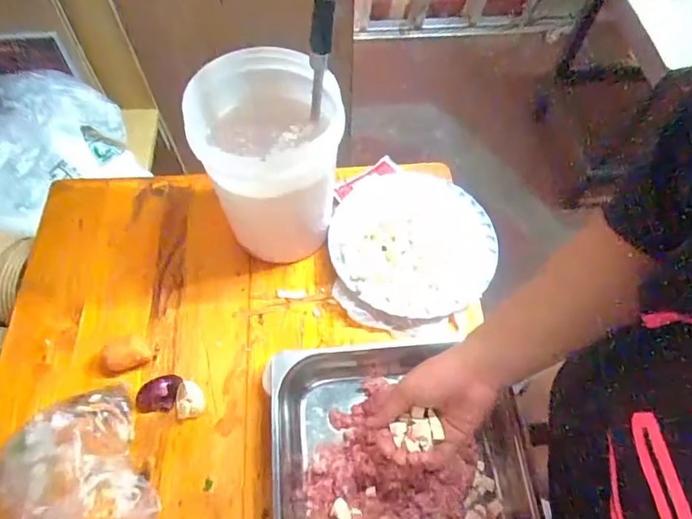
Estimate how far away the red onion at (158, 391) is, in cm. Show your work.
Edges: (137, 393), (178, 393)
Physical size ≈ 4.7 cm
Size in pixels = 178 − 137 = 41 px
Focal length ≈ 470 px
Distance from the camera = focal length × physical size ÷ size in pixels = 470 × 4.7 ÷ 41 = 53.9 cm
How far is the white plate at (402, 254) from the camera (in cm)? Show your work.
Edges: (327, 245), (498, 245)
Physical size ≈ 22.7 cm
Size in pixels = 498 − 327 = 171 px
Distance from the camera = focal length × physical size ÷ size in pixels = 470 × 22.7 ÷ 171 = 62.4 cm
